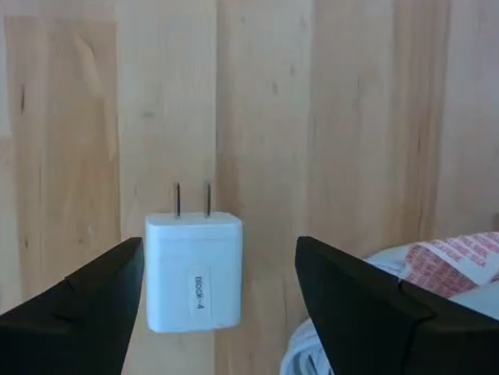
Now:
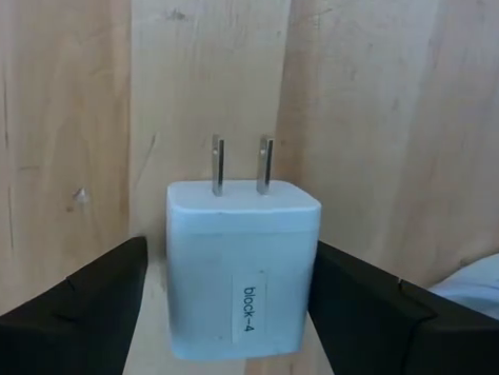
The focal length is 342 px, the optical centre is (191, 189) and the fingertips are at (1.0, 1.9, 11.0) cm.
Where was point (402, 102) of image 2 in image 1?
[298, 155]
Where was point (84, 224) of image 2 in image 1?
[91, 251]
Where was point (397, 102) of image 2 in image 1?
[294, 156]
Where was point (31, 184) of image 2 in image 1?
[54, 225]
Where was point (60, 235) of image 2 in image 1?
[74, 258]
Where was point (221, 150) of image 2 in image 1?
[178, 190]
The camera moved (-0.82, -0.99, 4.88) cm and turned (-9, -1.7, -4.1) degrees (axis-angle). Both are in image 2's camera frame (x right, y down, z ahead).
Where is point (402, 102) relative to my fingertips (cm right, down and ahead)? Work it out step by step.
In image 1: (298, 155)
Lens distortion: small
With the camera's turn undone = (298, 155) rotated by (9, 1.7, 4.1) degrees = (317, 107)
Shift in x = 317 - 402 = -85 px
Pixels from centre = 317 - 191 = 126 px
Depth = (focal length * move right - pixels from centre * move ahead) / shift = (342 * (-0.82) - 126 * 4.88) / (-85) = (-280.44 - 614.88) / (-85) = -895.32 / (-85) = 10.5 cm
Right of the camera = (x - centre x) * depth / focal length = (402 - 191) * 10.5 / 342 = 6.5 cm
Down from the camera = (y - centre y) * depth / focal length = (102 - 189) * 10.5 / 342 = -2.7 cm
From the fingertips = (right, down, depth) - fingertips = (6.5, -2.7, 10.5) - (1.0, 1.9, 11.0) = (5.5, -4.6, -0.5) cm
Between the fingers? no
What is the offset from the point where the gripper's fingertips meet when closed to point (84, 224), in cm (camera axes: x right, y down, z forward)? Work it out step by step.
In image 1: (91, 251)
Lens distortion: small
With the camera's turn undone = (91, 251) rotated by (9, 1.7, 4.1) degrees = (101, 190)
Shift in y = 190 - 224 = -34 px
Pixels from centre = 190 - 189 = 1 px
Depth = (focal length * move down - pixels from centre * move ahead) / shift = (342 * (-0.99) - 1 * 4.88) / (-34) = (-338.58 - 4.88) / (-34) = -343.46 / (-34) = 10.1 cm
Right of the camera = (x - centre x) * depth / focal length = (84 - 191) * 10.1 / 342 = -3.2 cm
Down from the camera = (y - centre y) * depth / focal length = (224 - 189) * 10.1 / 342 = 1.0 cm
From the fingertips = (right, down, depth) - fingertips = (-3.2, 1.0, 10.1) - (1.0, 1.9, 11.0) = (-4.2, -0.9, -0.9) cm
Between the fingers? maybe
